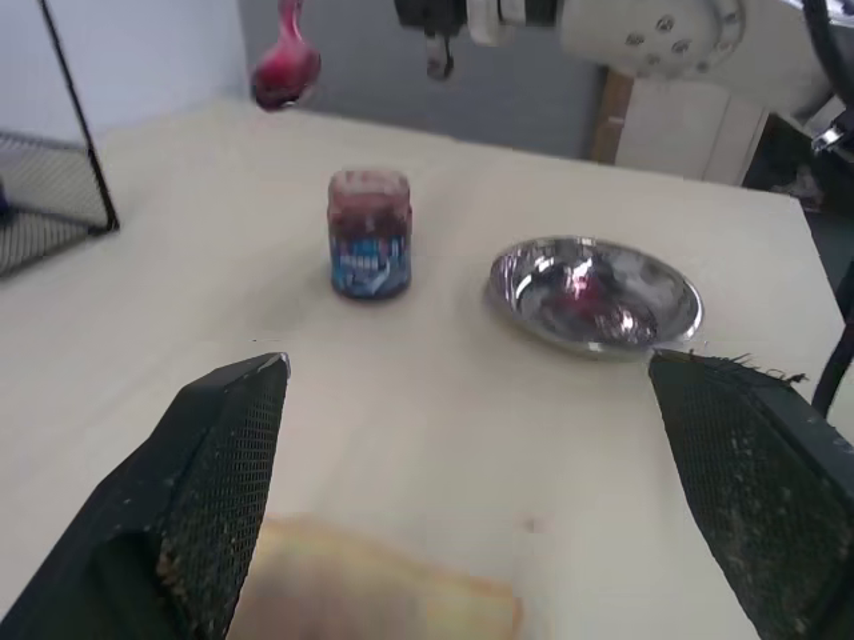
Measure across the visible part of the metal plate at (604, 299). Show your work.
Physical size ≈ 13.5 cm
Edges: (492, 272), (699, 323)
Size in pixels = sqrt((699 - 492)^2 + (323 - 272)^2) = 213 px
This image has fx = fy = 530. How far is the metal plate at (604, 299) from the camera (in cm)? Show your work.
Depth = focal length * physical size / size in pixels = 530 * 13.5 / 213 = 33.6 cm
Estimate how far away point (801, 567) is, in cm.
6.3
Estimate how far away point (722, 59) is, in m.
0.235
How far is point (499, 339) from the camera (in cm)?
33.9
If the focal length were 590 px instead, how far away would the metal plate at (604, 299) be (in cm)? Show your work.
Depth = focal length * physical size / size in pixels = 590 * 13.5 / 213 = 37.4 cm
